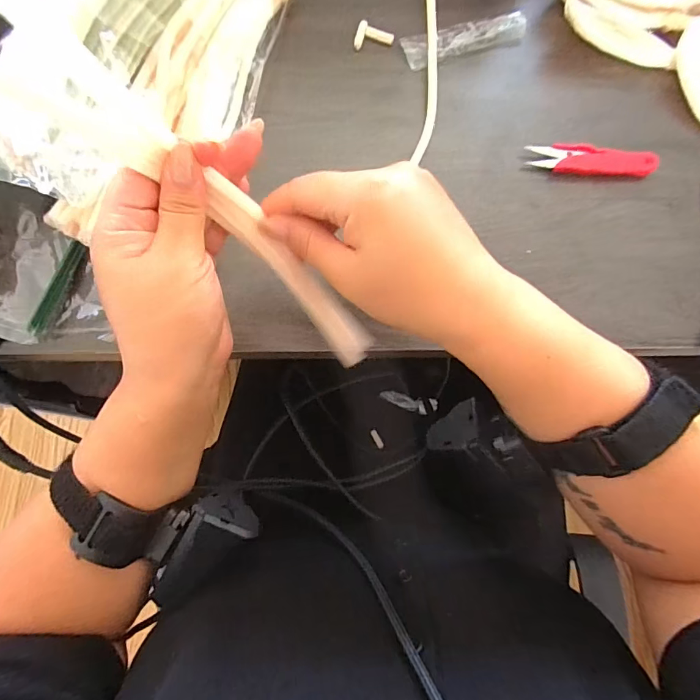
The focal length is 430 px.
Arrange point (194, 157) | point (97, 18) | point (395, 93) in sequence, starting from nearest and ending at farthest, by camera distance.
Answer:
point (194, 157)
point (97, 18)
point (395, 93)

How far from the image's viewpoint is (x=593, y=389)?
0.700 ft

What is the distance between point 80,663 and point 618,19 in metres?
0.61

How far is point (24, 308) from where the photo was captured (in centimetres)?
29.6

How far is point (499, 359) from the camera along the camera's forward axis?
21.0 cm

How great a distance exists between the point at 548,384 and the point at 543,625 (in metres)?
0.15

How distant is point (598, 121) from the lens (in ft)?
1.27

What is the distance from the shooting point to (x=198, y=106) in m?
0.33

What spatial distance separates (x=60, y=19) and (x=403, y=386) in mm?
446

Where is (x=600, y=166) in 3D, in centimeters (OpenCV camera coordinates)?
(20.6, -15.2, 36.1)

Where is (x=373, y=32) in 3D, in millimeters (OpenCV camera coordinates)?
(21, -290, 384)

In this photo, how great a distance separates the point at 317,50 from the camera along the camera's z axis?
38.0 centimetres

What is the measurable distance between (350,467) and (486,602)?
296mm

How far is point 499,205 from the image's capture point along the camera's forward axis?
356 millimetres

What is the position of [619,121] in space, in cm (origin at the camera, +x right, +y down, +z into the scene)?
(23.8, -20.3, 38.7)

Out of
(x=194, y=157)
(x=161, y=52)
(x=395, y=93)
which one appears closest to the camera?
(x=194, y=157)

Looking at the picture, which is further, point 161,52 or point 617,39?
point 617,39

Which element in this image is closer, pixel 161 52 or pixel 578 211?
pixel 161 52

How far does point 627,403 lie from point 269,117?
33.9 cm

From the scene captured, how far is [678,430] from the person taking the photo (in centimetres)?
21.4

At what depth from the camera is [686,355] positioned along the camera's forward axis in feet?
1.09

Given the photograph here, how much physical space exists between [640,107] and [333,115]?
0.27m

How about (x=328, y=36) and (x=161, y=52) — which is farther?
(x=328, y=36)
